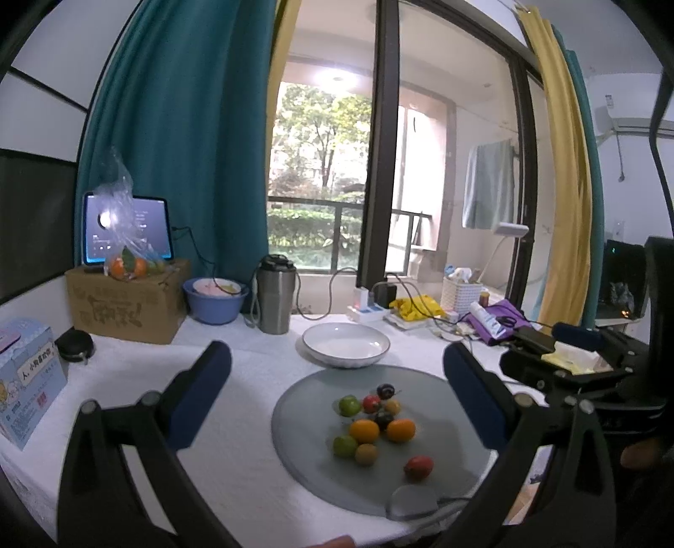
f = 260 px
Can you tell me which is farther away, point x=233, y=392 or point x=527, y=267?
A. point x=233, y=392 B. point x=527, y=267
B

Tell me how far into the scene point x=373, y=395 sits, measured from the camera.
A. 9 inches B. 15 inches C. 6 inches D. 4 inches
B

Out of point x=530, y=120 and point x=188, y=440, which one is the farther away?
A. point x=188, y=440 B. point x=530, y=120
B

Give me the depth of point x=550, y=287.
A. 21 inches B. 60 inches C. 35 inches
C

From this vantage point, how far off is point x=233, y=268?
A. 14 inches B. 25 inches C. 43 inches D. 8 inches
B

